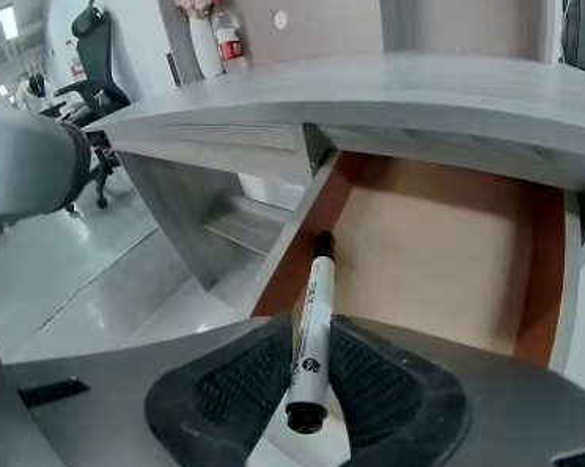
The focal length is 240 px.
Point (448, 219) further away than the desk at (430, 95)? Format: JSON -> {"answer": true}
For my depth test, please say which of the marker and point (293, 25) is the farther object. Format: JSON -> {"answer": "point (293, 25)"}
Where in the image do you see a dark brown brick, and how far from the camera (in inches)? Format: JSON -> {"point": null, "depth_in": null}
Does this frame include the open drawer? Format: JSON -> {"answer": true}
